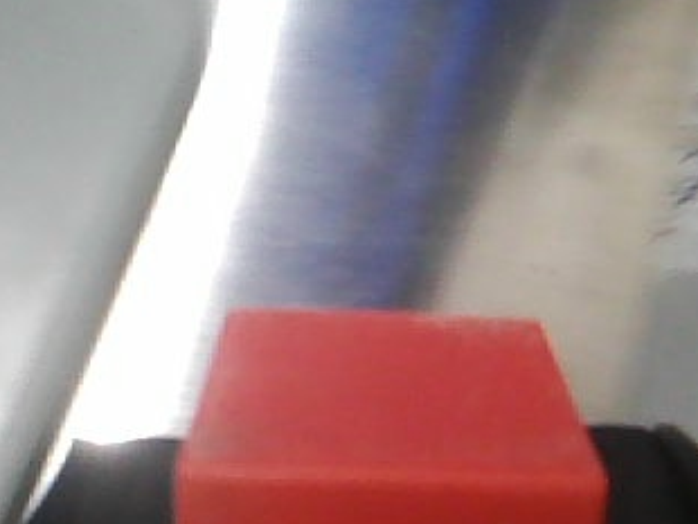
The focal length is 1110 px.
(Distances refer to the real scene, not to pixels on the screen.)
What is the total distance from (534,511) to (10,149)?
0.207 meters

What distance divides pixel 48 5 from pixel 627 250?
6.16 inches

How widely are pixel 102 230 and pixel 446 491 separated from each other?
7.46 inches

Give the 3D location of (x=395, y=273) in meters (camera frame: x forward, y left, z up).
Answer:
(0.273, -0.011, -0.003)

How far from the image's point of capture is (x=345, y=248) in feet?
0.896

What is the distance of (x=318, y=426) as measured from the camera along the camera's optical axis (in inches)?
3.66

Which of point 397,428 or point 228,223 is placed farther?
point 228,223

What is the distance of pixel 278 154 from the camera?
0.278 m

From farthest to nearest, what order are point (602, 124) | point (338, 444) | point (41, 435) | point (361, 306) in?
point (602, 124) > point (361, 306) > point (41, 435) > point (338, 444)

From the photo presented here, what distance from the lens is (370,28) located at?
0.292m

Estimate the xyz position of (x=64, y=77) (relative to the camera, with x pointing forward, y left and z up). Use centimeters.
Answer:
(27.2, 6.9, 4.5)

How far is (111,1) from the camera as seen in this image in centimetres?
27.8

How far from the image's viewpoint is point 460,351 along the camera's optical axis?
0.108 metres

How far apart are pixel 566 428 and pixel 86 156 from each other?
7.66 inches

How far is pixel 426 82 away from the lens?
28.9 centimetres

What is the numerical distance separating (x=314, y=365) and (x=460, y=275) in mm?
174

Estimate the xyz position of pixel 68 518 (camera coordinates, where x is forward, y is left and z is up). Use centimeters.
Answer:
(10.4, 2.5, -2.3)

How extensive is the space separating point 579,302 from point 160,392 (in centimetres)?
10.3

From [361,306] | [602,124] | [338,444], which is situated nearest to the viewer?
[338,444]

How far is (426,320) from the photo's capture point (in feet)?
0.377

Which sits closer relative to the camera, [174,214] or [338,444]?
[338,444]

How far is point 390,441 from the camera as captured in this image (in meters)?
0.091

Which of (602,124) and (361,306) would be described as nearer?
(361,306)
